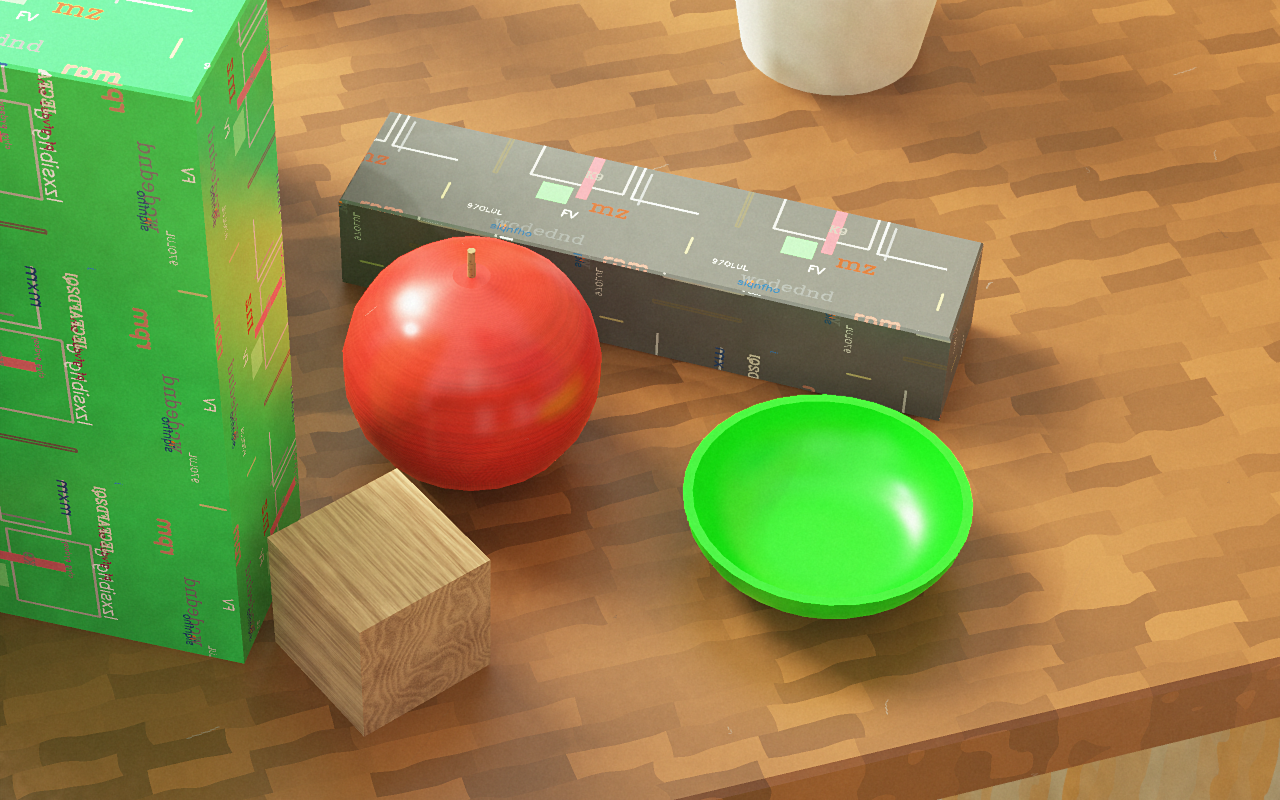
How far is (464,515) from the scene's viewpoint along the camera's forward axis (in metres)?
0.952

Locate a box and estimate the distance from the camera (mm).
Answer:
[683,261], 984 mm

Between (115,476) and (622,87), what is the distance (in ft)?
1.033

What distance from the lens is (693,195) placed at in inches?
39.67

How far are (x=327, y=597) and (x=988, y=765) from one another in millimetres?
205

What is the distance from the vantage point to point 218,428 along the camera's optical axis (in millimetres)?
835

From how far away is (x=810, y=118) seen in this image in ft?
3.599

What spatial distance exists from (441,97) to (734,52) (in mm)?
111

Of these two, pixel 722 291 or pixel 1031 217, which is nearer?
pixel 722 291

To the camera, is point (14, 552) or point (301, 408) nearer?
point (14, 552)

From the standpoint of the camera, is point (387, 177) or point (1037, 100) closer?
point (387, 177)

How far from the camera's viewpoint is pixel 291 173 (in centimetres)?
106.6

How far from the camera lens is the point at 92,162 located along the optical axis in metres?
0.777

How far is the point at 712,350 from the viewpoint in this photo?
3.268 feet

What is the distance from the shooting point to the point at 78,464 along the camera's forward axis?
2.822 ft

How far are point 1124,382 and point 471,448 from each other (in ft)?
0.753

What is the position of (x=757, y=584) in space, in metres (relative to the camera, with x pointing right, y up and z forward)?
(0.035, -0.055, 0.902)

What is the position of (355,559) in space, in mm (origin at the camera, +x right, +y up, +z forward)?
(-82, -46, 875)
